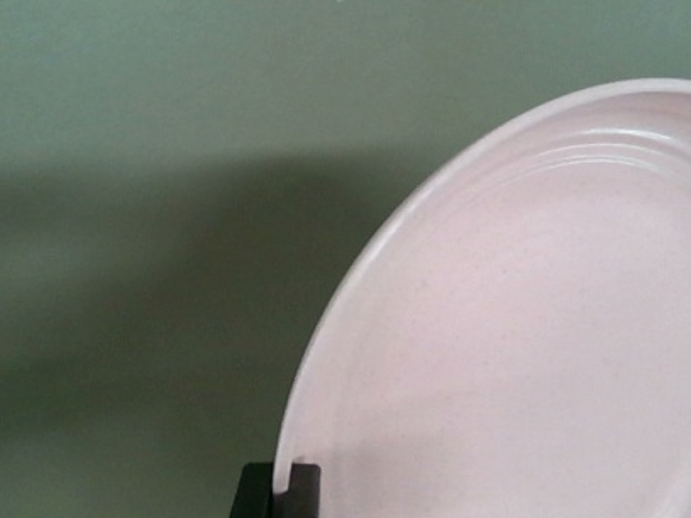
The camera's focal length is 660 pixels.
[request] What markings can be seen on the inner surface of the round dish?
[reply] The inner surface has faint, fine speckles.
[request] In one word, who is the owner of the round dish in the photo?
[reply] Unknown
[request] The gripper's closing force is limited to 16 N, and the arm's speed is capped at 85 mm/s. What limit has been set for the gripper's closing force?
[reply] The gripper's closing force is limited to 16 N.
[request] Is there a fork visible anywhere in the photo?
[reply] No, there is not.
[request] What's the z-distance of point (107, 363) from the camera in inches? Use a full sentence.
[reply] Relative to the camera, point (107, 363) sits at a depth of 12.4 inches.
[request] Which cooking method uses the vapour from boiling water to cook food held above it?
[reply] Steaming
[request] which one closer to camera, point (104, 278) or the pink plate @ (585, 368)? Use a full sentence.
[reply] Depth-wise, of point (104, 278) and the pink plate @ (585, 368), the nearer is the pink plate @ (585, 368).
